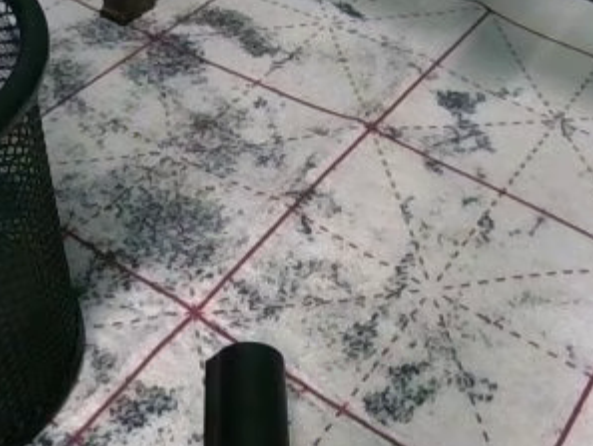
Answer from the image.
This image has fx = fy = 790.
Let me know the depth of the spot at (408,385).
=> It's about 0.214 m away.
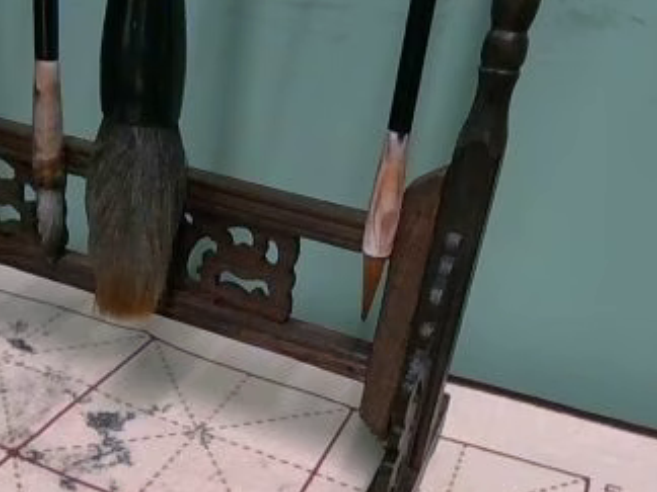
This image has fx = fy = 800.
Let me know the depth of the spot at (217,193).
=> It's about 0.267 m away.
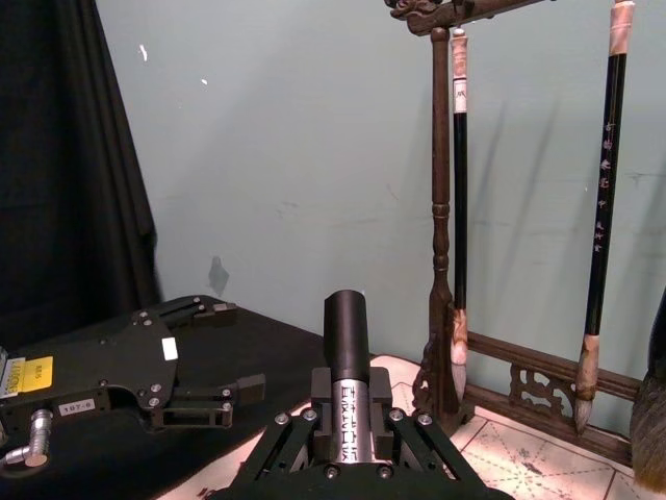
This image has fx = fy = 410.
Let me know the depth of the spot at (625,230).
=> It's about 0.323 m away.
